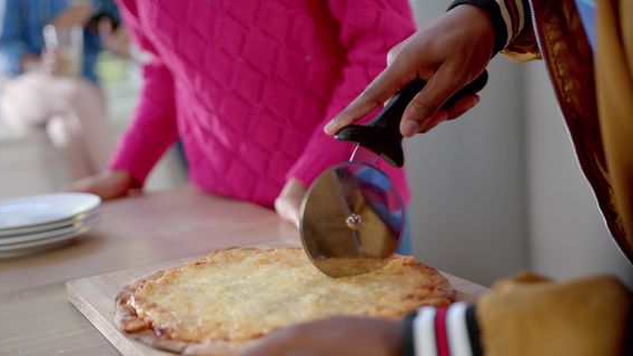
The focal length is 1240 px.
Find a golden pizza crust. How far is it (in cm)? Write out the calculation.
Pixel: (261, 298)
Edge pixels: (115, 312), (445, 282)
Span in pixels = √((445 - 115)² + (312 - 282)²) = 331 px
Actual span ≈ 28.6 cm
Distance = focal length · actual span / span in pixels = 1240 · 28.6 / 331 = 107.1 cm
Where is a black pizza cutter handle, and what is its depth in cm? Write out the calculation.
Pixel: (391, 121)
Edge pixels: (337, 139), (486, 71)
Span in pixels = √((486 - 337)² + (139 - 71)²) = 164 px
Actual span ≈ 14.2 cm
Distance = focal length · actual span / span in pixels = 1240 · 14.2 / 164 = 107.4 cm
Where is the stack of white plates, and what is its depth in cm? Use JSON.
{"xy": [18, 225], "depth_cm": 135.2}
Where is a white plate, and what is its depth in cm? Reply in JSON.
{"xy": [18, 211], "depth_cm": 149.9}
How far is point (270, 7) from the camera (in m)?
1.446
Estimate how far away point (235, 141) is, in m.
1.575
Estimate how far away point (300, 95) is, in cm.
150.1
